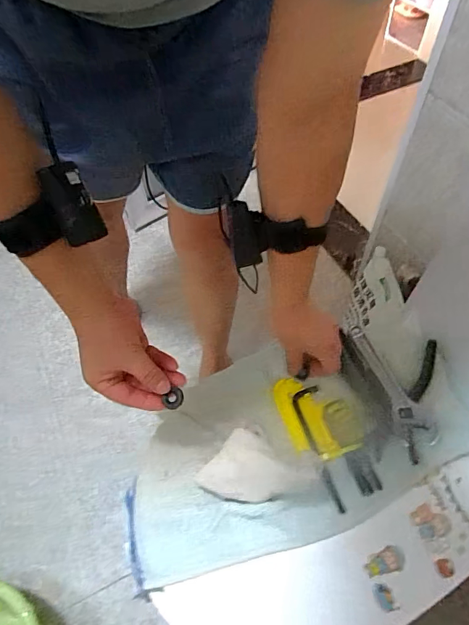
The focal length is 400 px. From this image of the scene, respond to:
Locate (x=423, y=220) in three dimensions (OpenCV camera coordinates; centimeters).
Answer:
(36.9, -17.9, 78.1)

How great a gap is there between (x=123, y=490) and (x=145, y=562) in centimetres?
44.7

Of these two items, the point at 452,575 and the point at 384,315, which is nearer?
the point at 452,575

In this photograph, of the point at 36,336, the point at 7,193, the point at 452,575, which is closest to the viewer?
the point at 7,193

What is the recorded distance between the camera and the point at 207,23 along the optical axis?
0.437m

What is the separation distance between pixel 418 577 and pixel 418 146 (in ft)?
2.312

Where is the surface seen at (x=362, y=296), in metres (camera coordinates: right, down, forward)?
(0.298, -0.037, 0.930)

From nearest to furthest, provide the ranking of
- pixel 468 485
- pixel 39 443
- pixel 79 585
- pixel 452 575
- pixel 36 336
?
1. pixel 452 575
2. pixel 468 485
3. pixel 79 585
4. pixel 39 443
5. pixel 36 336

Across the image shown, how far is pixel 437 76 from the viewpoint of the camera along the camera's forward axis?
66.3 cm

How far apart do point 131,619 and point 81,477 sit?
28.8 centimetres

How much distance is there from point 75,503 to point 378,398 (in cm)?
68.7

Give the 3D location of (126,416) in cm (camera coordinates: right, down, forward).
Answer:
(-25.9, 24.9, 95.4)

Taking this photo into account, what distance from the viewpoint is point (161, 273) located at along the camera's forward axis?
3.909 ft

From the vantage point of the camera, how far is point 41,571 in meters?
0.765

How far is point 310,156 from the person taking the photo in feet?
1.136

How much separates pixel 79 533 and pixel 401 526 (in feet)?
2.152

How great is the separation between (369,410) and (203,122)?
16.31 inches

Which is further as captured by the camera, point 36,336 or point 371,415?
point 36,336

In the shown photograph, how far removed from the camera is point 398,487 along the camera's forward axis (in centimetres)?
46.8

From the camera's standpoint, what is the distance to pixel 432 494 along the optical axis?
0.465 meters

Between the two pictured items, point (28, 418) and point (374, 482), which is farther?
point (28, 418)

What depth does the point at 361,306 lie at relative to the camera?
3.042 ft

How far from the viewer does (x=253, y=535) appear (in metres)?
0.451
